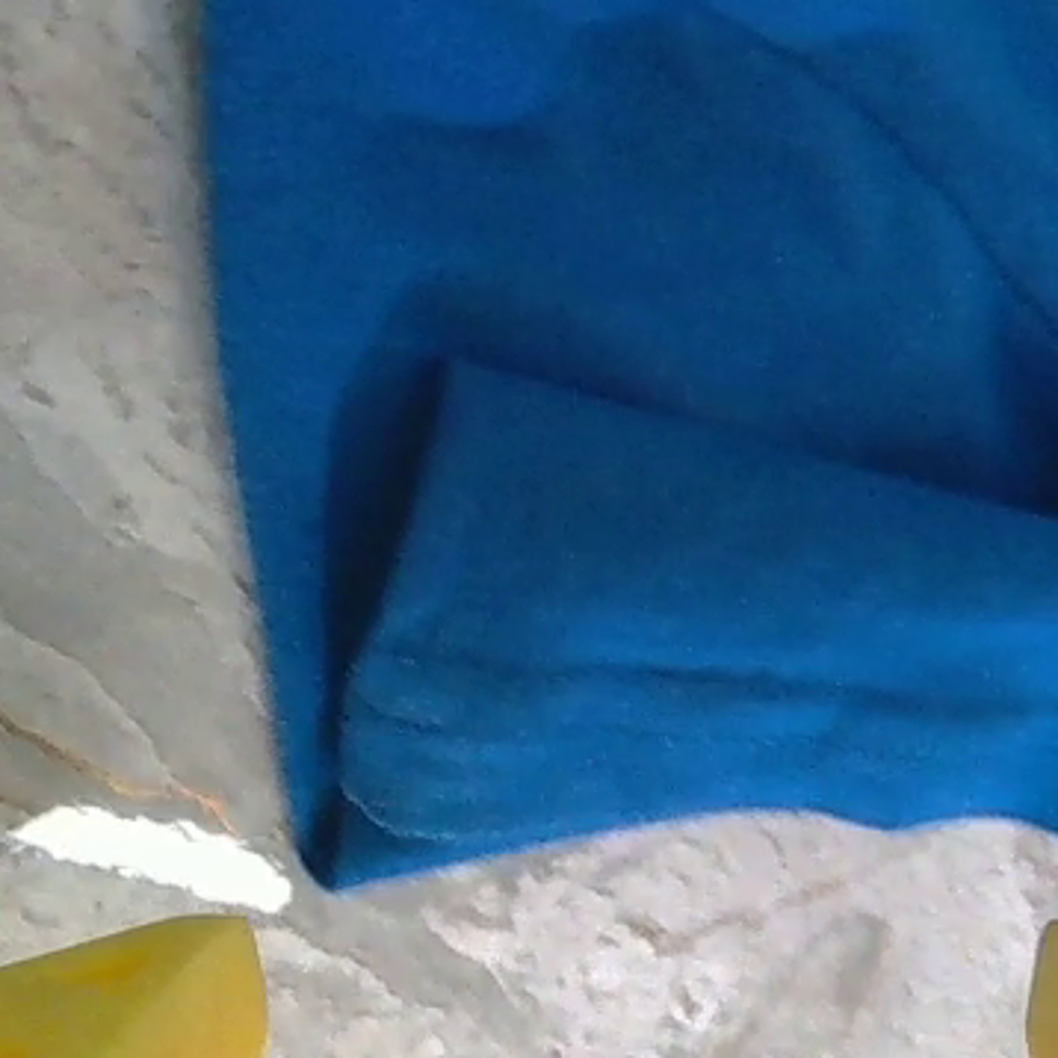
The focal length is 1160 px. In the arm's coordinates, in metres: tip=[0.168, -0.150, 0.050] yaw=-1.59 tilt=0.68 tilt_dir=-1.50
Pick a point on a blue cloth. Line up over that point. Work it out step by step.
Blue cloth: at (882, 308)
Spot straight below the gripper: (451, 803)
Offset right in the picture ≈ 0.066 m
Offset up in the picture ≈ 0.038 m
Picture right, in the arm's axes = (cos(yaw), sin(yaw)) = (cos(-1.59), sin(-1.59)) = (-0.019, -1.000)
Picture up, in the arm's axes = (-sin(yaw), cos(yaw)) = (1.000, -0.019)
Move = offset right · picture right + offset up · picture up = 0.066 · (-0.019, -1.000) + 0.038 · (1.000, -0.019) = (0.037, -0.067) m
New position = tip + move = (0.168, -0.150) + (0.037, -0.067) = (0.205, -0.217) m
Distance to move = √(0.037² + (-0.067)²) = 0.077 m
Lined up to begin with (within 0.02 m)? 0.077 ≥ 0.02, so no
